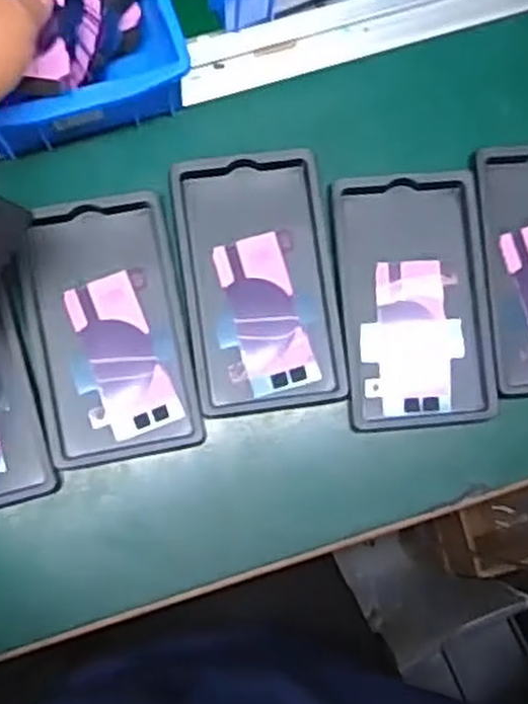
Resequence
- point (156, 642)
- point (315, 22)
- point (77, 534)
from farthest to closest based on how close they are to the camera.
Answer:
point (156, 642), point (315, 22), point (77, 534)

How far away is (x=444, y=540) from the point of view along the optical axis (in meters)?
0.941

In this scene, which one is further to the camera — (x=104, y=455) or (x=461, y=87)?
(x=461, y=87)

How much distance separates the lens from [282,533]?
493 millimetres

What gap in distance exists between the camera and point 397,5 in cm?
54.3

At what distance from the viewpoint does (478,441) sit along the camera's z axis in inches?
19.99

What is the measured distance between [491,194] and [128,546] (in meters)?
0.319

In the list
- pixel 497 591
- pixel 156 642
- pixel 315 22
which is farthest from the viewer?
pixel 497 591

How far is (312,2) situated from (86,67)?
156mm

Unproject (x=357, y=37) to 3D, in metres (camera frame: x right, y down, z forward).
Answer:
(0.062, -0.208, 0.543)

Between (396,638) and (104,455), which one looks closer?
(104,455)

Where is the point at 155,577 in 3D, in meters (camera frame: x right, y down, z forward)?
(-0.067, 0.139, 0.485)

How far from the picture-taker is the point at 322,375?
0.502 m

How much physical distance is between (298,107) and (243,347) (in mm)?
171

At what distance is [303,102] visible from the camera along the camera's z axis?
0.548 metres

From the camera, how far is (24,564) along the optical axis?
1.569ft

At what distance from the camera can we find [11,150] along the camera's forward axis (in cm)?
50.6

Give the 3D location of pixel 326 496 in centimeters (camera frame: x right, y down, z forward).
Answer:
(3.9, 9.1, 49.7)

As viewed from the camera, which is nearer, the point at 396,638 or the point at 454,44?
the point at 454,44

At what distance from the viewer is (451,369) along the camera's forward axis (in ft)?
1.682

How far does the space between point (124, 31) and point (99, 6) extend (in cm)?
2.0

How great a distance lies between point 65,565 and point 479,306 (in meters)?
0.304

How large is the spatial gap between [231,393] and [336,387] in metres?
0.066
